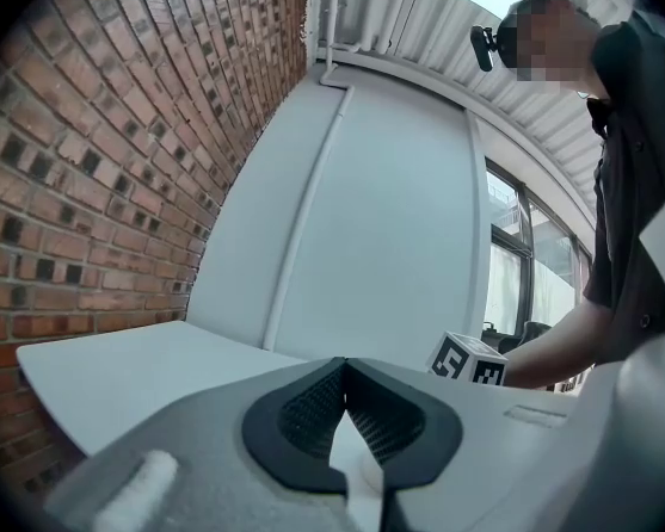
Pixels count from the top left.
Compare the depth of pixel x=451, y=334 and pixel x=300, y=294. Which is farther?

pixel x=300, y=294

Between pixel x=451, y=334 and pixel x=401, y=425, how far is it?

191 millimeters

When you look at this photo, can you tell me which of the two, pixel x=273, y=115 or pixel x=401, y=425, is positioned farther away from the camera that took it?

pixel x=273, y=115

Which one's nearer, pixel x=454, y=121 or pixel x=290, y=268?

pixel x=290, y=268

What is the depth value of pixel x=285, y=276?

713 millimeters

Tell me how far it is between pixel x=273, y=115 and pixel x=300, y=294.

1036 millimeters

